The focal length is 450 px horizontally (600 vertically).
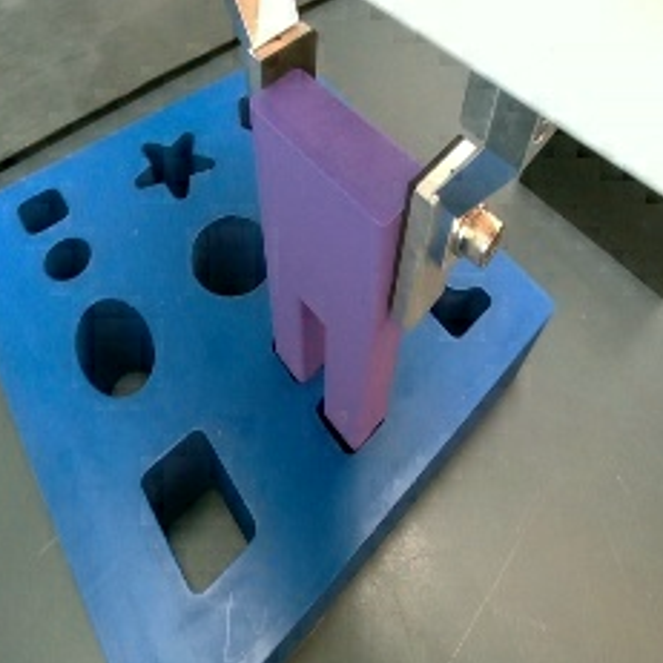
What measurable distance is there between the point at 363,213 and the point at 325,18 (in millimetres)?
394

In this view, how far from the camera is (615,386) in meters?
0.279

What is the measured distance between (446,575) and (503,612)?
2.8cm

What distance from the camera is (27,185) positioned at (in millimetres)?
241

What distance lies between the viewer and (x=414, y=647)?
0.670 ft

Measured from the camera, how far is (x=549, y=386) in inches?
10.80

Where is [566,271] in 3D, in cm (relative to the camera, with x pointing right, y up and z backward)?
(16.5, 3.2, -32.0)

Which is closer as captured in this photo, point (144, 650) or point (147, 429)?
point (144, 650)

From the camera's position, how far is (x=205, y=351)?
0.205 meters

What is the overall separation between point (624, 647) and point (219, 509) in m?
0.196

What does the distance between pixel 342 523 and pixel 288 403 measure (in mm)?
45

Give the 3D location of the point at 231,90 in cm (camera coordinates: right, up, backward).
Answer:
(-6.7, 12.1, -29.6)

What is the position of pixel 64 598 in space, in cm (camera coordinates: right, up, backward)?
(-12.1, -9.1, -19.8)

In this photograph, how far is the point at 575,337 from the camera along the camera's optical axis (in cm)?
29.3

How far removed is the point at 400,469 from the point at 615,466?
0.479 ft

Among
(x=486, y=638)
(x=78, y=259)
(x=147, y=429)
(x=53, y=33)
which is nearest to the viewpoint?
(x=147, y=429)

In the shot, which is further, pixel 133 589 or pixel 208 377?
pixel 208 377

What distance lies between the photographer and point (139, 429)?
0.185 meters

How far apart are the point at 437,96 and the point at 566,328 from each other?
7.80 inches

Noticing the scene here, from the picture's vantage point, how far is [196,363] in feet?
0.660

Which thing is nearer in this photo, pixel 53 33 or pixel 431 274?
pixel 431 274

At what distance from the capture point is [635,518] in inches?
9.53

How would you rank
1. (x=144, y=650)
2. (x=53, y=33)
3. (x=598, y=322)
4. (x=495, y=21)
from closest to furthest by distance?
(x=495, y=21), (x=144, y=650), (x=598, y=322), (x=53, y=33)
